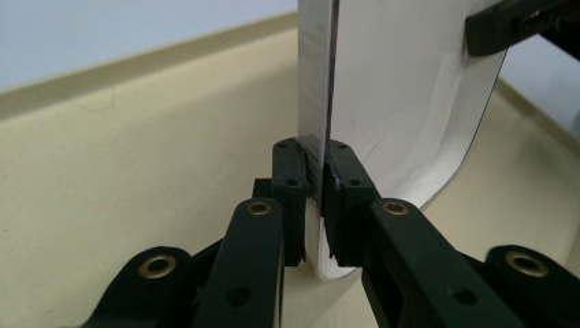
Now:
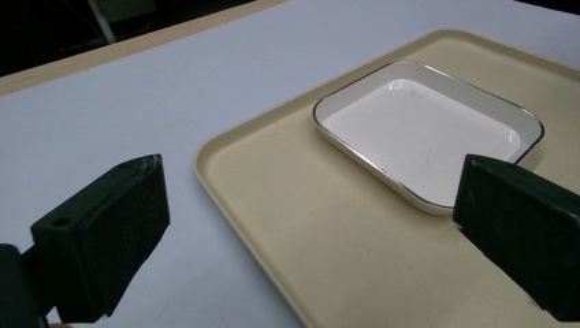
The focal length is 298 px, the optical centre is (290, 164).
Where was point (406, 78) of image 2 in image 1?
hidden
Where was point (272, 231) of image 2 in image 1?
[49, 312]
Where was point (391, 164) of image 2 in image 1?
hidden
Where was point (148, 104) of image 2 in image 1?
out of view
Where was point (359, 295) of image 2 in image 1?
out of view
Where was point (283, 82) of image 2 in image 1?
[149, 16]
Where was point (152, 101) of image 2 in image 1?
out of view
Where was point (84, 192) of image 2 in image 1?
on the gripper
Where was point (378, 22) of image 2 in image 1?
out of view
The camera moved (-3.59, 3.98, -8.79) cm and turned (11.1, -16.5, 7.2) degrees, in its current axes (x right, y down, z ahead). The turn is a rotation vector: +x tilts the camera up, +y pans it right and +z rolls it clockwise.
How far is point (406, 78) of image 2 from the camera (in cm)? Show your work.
In image 1: hidden, so can't triangulate
Estimated depth ≈ 32.8 cm
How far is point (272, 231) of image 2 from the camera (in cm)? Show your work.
In image 1: (49, 312)
Lens distortion: small
Without the rotation = (49, 312) rotated by (-11.1, 16.5, -7.2) degrees = (169, 383)
Parallax in y = 383 - 231 = 152 px
Pixels from centre = 383 - 164 = 219 px
Depth = (focal length · move down - pixels from centre · move ahead) / parallax = (298 · 3.98 - 219 · (-8.79)) / 152 = (1186.04 - (-1925.01)) / 152 = 3111.05 / 152 = 20.5 cm
